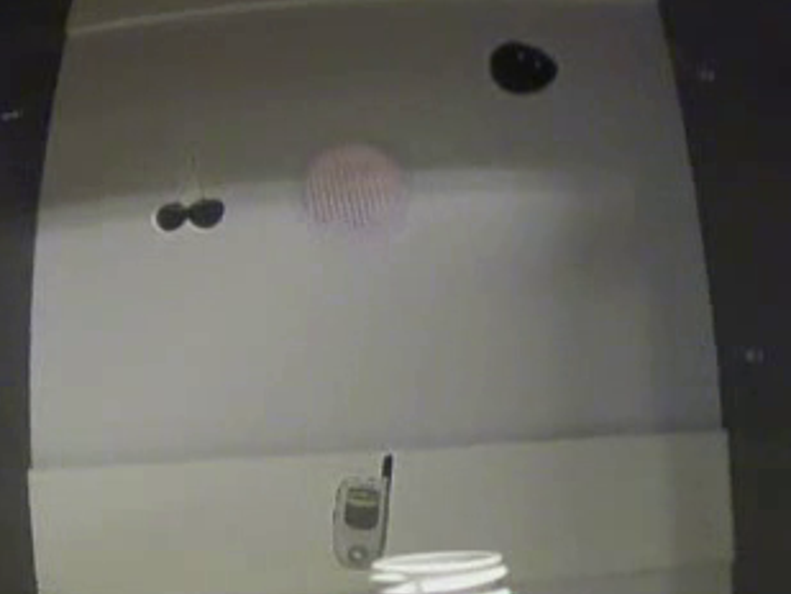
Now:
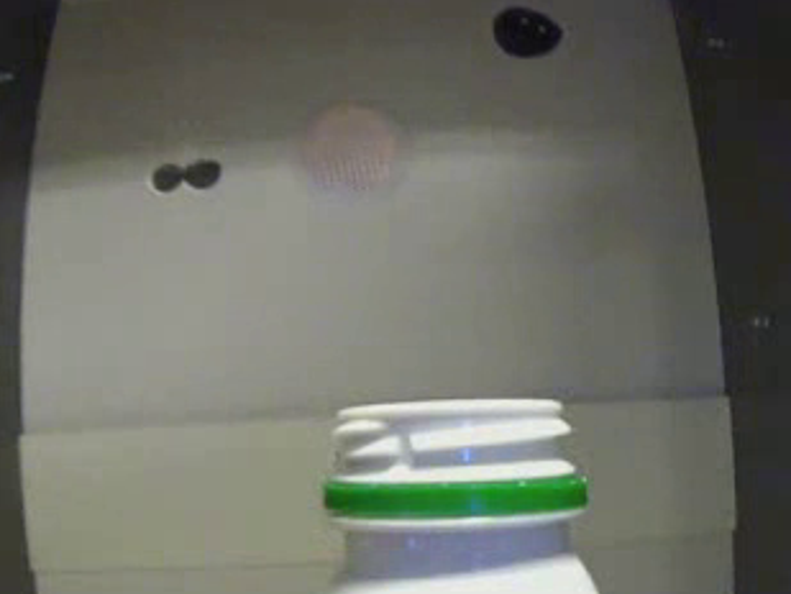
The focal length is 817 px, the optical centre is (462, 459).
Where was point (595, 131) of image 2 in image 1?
[590, 167]
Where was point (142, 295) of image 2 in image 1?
[147, 332]
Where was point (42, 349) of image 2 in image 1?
[50, 385]
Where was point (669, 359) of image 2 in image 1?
[665, 393]
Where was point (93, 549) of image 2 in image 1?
[100, 580]
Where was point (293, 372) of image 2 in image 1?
[293, 409]
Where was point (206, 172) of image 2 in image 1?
[209, 211]
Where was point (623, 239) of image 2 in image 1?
[619, 273]
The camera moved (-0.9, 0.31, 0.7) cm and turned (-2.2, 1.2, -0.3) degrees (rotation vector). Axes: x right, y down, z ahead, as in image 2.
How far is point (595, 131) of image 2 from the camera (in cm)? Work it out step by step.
Match in image 1: (590, 167)
Lens distortion: too large to triangulate
Depth by eye ≈ 40.8 cm
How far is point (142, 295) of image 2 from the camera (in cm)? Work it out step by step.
Match in image 1: (147, 332)
Lens distortion: too large to triangulate
Depth by eye ≈ 37.4 cm
